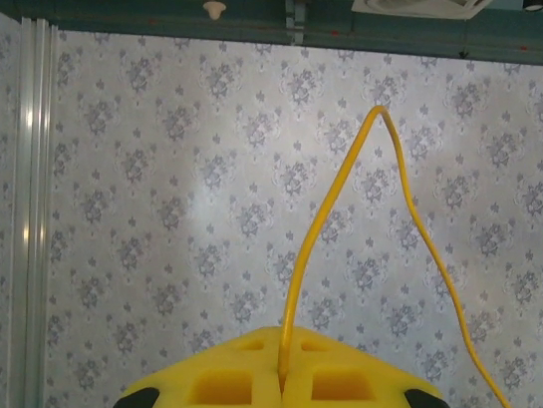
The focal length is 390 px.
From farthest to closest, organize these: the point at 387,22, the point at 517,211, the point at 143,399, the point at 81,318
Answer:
the point at 81,318 > the point at 517,211 > the point at 387,22 > the point at 143,399

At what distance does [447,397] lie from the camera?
57.7cm

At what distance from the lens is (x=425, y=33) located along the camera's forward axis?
505mm

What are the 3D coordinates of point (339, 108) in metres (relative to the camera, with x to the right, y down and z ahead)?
(0.096, -0.136, 0.554)

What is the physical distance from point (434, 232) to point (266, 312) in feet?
0.89

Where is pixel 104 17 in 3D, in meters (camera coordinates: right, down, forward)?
(-0.228, -0.254, 0.529)

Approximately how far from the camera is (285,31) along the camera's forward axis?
20.08 inches

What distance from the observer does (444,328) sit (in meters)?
0.57

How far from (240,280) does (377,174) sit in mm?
251

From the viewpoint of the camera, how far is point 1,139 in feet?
1.68

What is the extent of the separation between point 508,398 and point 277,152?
1.643 ft

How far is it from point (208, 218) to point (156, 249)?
9.0 centimetres

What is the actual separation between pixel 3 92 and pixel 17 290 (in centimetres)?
27.5

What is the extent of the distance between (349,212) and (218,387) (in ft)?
1.66

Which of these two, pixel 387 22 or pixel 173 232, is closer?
pixel 387 22

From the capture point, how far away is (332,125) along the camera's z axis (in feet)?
1.82

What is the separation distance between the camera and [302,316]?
577 millimetres

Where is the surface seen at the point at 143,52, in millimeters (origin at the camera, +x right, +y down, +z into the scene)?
(-183, -218, 559)

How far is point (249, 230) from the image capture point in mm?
571

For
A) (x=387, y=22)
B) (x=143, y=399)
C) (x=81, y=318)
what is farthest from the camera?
(x=81, y=318)

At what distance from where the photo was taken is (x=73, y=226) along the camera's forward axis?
22.87 inches

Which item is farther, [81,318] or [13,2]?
[81,318]
